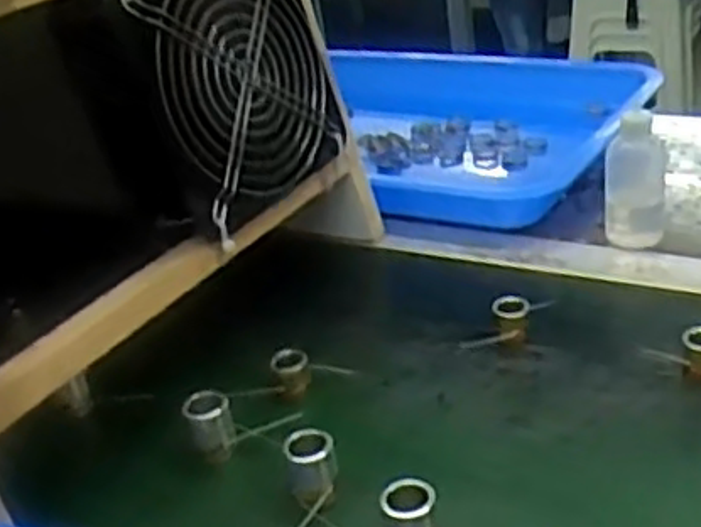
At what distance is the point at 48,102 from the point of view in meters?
0.637

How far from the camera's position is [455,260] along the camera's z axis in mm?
636

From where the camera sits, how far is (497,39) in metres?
2.323

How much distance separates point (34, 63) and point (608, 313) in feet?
1.247

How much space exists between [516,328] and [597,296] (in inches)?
2.69

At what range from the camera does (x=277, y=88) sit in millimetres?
583

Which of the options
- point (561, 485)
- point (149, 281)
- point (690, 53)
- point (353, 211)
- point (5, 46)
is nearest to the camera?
point (561, 485)

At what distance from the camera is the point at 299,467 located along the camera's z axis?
44.8 cm

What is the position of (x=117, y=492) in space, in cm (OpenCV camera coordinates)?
(-12.2, 12.0, 52.6)

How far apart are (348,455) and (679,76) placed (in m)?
1.745

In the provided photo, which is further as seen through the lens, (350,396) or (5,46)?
(5,46)

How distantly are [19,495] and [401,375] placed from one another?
20.8 cm

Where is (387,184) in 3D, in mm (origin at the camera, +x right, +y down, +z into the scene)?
(26, -55, 693)

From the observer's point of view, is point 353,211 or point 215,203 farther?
point 353,211

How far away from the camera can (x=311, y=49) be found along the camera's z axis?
60.7 centimetres

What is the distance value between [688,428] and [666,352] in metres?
0.060

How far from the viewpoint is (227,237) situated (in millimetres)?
546

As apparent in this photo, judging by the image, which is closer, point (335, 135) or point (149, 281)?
point (149, 281)

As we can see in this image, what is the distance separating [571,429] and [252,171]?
225 millimetres

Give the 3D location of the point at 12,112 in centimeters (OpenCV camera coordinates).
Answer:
(-20.4, -9.1, 60.4)

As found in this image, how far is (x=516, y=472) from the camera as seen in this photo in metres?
0.462

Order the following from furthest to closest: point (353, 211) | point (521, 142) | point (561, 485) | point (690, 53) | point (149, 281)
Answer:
1. point (690, 53)
2. point (521, 142)
3. point (353, 211)
4. point (149, 281)
5. point (561, 485)

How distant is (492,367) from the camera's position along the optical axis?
540mm
